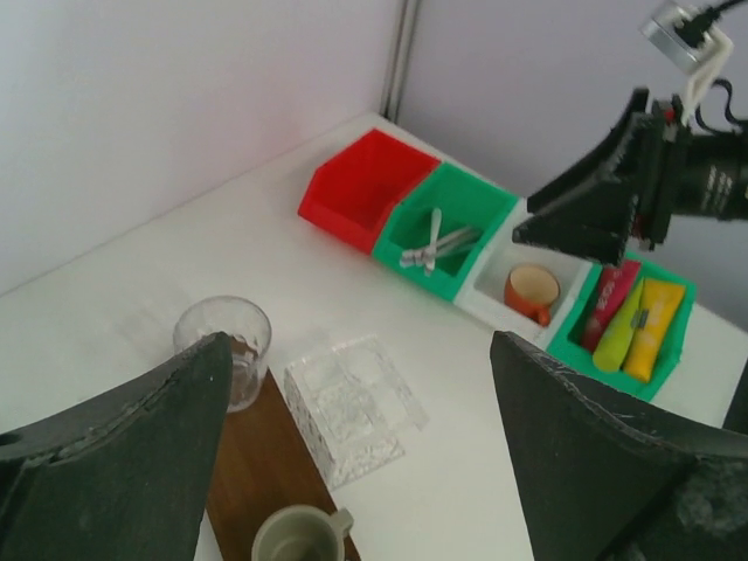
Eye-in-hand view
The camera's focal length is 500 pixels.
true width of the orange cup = 0.060 m
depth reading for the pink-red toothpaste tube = 0.620 m
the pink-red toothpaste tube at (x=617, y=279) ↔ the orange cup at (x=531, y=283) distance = 0.111 m
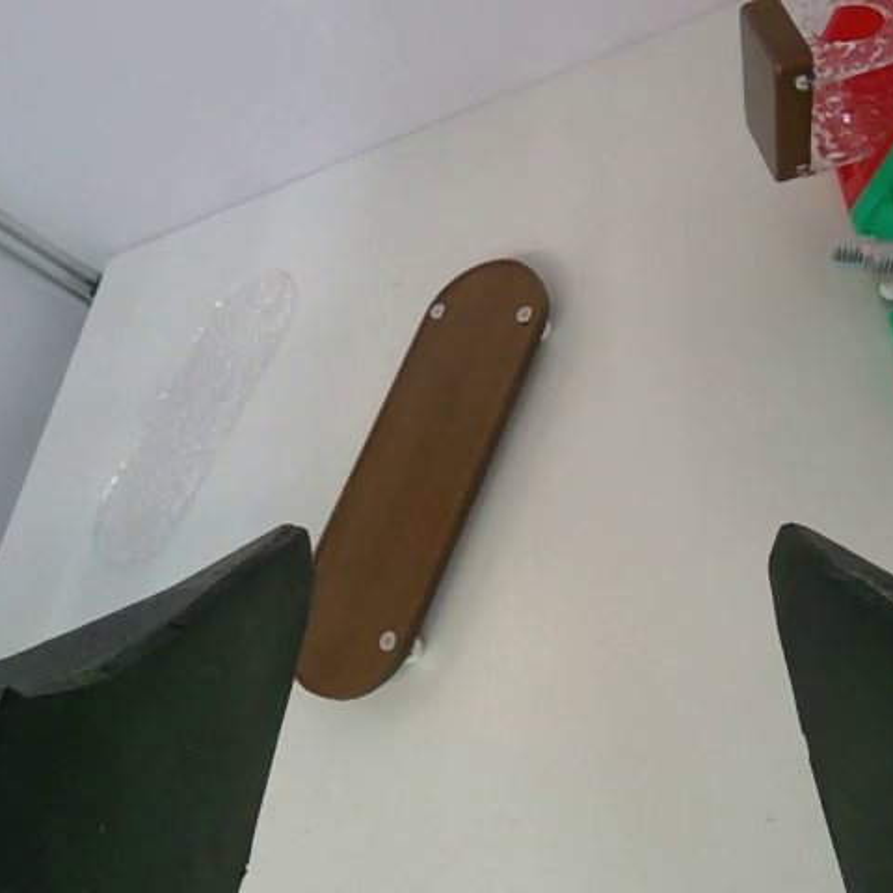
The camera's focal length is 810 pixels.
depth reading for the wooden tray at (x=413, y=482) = 0.512 m
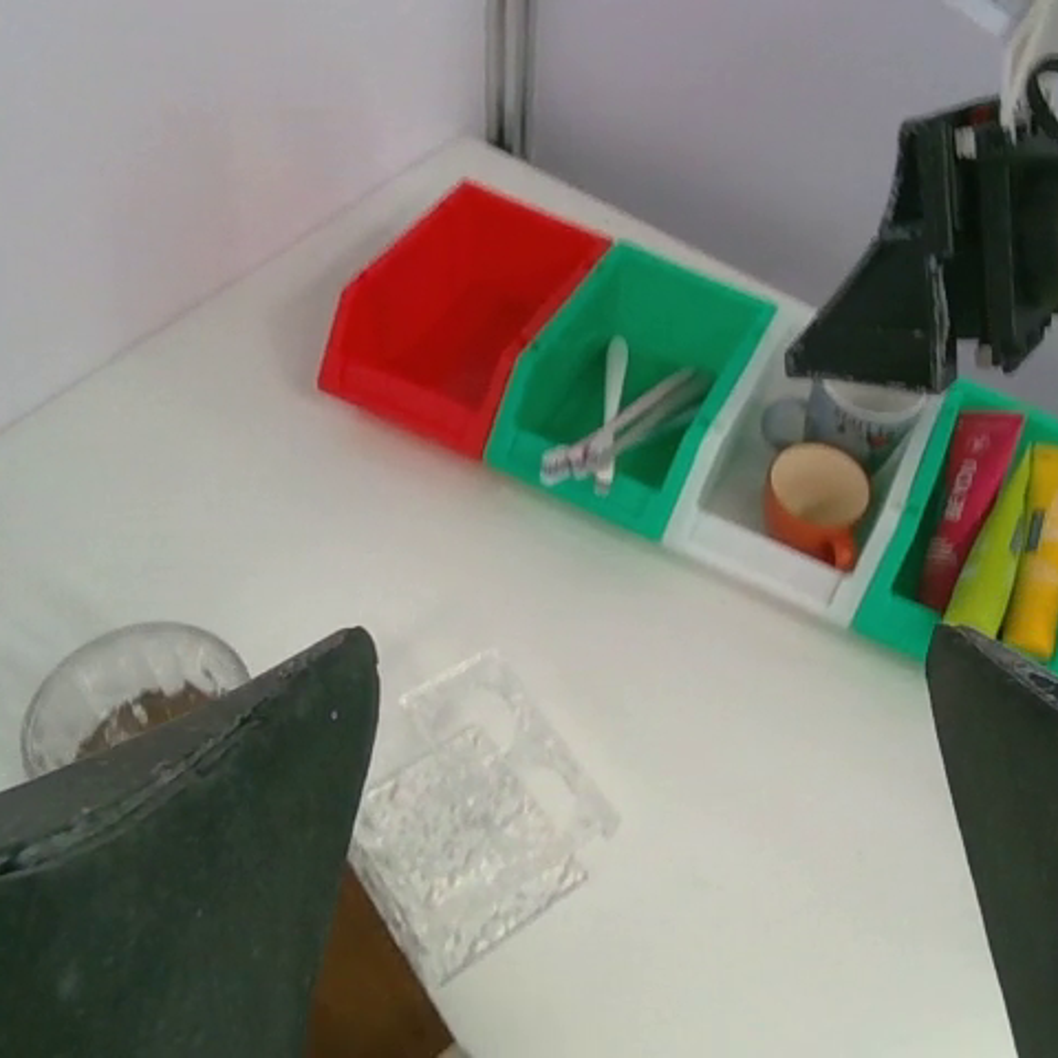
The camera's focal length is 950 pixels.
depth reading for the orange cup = 0.567 m
